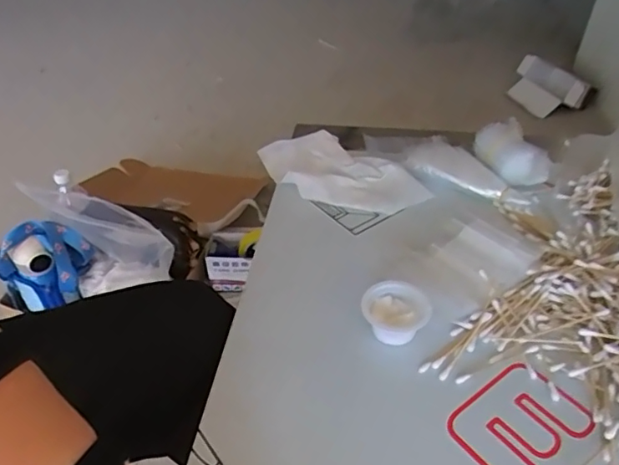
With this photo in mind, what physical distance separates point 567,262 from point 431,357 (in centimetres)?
15.9

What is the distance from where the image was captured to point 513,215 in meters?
0.533

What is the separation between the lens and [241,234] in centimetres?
107.6

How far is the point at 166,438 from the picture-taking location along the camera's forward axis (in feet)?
1.414

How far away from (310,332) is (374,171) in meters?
0.217

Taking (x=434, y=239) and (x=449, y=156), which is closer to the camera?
(x=434, y=239)

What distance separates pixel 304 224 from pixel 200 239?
0.545 metres

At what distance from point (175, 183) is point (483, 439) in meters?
1.155

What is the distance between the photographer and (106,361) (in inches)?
17.32

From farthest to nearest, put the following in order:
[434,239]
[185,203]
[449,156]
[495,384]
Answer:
1. [185,203]
2. [449,156]
3. [434,239]
4. [495,384]

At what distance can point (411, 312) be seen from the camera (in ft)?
1.358

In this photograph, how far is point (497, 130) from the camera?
590 mm

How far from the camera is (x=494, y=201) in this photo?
54.8cm

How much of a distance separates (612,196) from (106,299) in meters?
0.479

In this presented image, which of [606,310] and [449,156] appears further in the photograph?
[449,156]

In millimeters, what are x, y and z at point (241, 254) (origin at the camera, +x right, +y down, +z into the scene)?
(-134, 44, 1030)

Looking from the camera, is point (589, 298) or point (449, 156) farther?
point (449, 156)

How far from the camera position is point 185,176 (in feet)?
4.580

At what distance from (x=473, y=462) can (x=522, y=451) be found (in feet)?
0.117

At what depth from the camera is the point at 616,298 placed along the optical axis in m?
0.414

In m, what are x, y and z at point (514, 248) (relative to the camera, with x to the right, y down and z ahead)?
(0.186, 0.015, 0.471)

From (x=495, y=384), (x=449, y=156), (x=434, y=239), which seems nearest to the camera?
(x=495, y=384)

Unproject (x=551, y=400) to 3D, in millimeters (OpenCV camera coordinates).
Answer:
(176, 122, 378)
